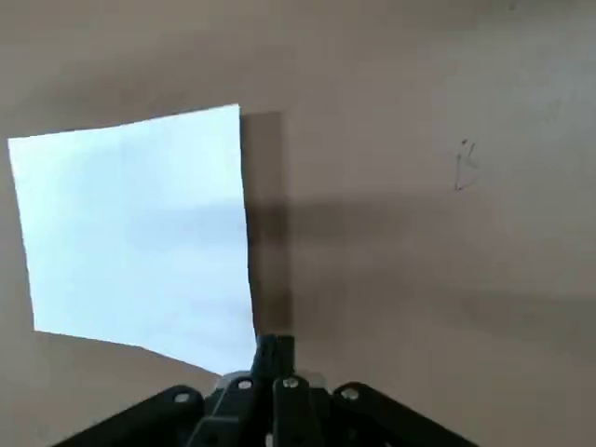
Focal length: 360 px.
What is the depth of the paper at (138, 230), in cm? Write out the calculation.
True size ~ 20.8 cm
Edges: (123, 125), (156, 351)
Size in the image = sqrt((156 - 123)**2 + (351 - 125)**2) = 228 px
Depth = focal length * true size / size in the image = 360 * 20.8 / 228 = 32.8 cm
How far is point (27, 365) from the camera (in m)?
0.416
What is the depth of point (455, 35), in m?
0.219
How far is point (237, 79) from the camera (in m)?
0.275
